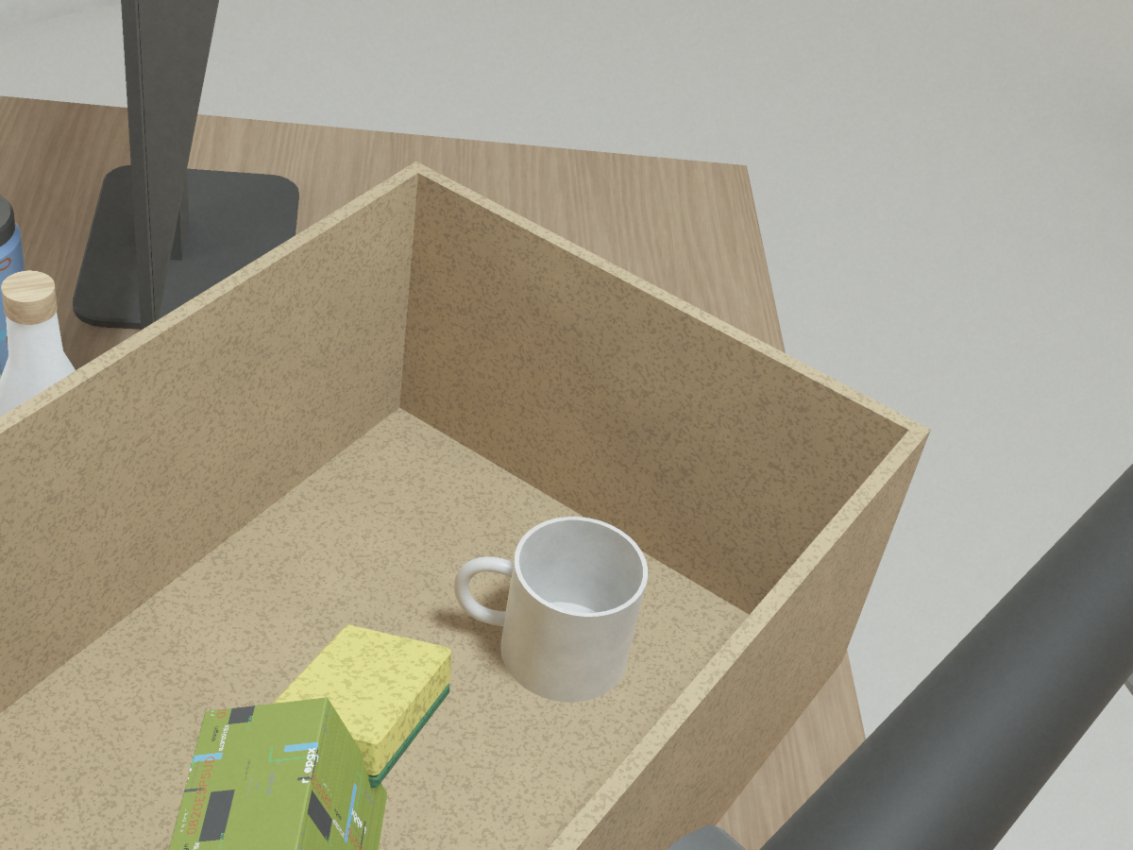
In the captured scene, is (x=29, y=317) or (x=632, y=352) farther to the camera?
(x=632, y=352)

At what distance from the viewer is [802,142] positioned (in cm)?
343.9

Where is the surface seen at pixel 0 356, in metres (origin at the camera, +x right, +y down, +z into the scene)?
(-0.410, -0.050, 1.164)

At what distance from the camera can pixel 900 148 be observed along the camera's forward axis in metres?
3.472

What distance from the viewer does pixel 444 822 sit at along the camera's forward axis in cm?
97.8

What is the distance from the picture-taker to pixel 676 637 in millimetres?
1112

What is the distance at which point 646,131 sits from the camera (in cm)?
338.8

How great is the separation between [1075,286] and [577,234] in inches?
78.12

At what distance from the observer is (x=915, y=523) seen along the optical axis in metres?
2.607

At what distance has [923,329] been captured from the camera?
3000 millimetres

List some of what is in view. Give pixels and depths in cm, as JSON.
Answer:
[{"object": "mug", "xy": [570, 581], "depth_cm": 110.2}, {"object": "monitor", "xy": [160, 146], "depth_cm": 107.6}]

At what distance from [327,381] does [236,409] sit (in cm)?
9.6

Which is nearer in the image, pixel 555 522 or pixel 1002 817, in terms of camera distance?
pixel 1002 817

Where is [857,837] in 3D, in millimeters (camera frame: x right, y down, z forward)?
(85, 120, 467)

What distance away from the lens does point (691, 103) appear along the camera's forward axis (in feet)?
11.479

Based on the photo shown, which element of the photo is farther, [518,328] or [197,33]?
[197,33]

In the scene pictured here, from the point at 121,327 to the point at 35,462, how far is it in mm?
387

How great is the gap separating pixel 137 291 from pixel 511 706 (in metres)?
0.495
